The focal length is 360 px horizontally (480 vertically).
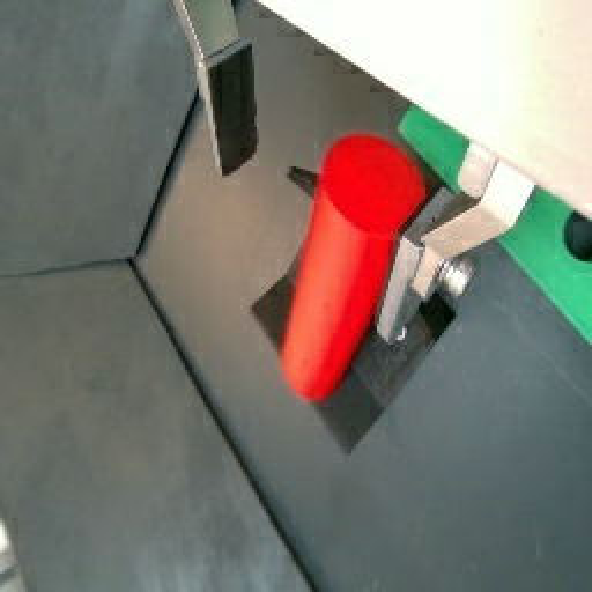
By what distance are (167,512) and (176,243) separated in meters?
0.210

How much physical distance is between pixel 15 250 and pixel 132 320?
0.157 meters

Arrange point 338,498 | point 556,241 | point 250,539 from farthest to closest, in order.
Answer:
point 250,539
point 338,498
point 556,241

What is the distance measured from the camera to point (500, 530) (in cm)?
25.1

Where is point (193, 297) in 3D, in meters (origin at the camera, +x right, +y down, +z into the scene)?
(-0.106, 0.001, 0.398)

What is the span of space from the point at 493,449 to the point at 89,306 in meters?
0.426

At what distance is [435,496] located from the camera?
10.78 inches

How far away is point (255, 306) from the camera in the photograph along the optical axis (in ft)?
1.012

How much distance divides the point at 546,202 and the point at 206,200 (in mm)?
293

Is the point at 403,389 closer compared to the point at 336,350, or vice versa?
the point at 336,350

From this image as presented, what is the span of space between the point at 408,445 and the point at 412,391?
3.3 cm

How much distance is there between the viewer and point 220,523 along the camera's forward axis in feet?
1.142

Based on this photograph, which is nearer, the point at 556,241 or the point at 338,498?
the point at 556,241

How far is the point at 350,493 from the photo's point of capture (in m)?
0.313

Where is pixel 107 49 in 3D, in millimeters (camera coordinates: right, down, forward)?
(-174, -177, 342)

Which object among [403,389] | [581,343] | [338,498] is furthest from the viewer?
[338,498]

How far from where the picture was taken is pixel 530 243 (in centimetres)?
18.8

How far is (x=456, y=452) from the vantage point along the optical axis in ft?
0.864

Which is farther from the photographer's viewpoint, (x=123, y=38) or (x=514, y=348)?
(x=123, y=38)

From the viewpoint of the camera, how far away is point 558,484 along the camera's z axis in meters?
0.231

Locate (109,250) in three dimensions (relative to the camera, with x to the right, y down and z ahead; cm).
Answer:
(-21.6, -4.1, 43.3)

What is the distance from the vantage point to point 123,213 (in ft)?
1.358

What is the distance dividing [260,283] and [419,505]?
0.646 feet
